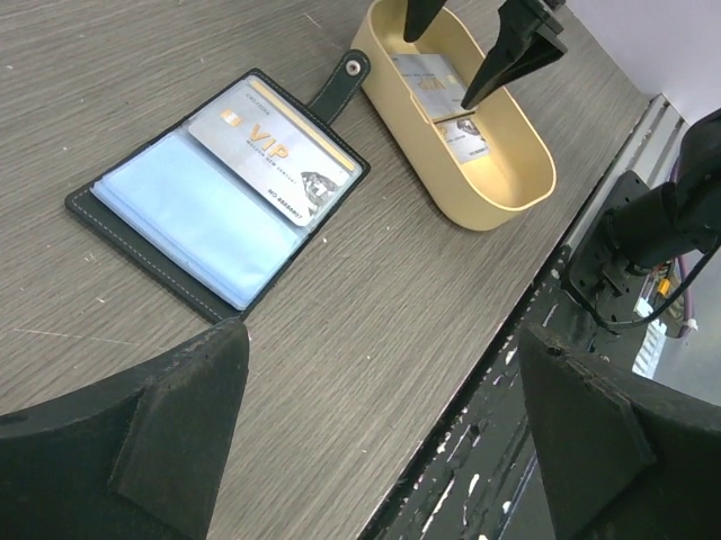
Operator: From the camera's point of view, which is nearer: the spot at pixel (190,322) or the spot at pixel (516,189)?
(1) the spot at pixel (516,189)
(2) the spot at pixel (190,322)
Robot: (2) the spot at pixel (190,322)
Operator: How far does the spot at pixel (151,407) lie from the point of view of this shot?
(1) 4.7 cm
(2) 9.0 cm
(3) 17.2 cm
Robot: (2) 9.0 cm
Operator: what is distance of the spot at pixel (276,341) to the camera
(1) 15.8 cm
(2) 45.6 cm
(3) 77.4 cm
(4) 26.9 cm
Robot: (4) 26.9 cm
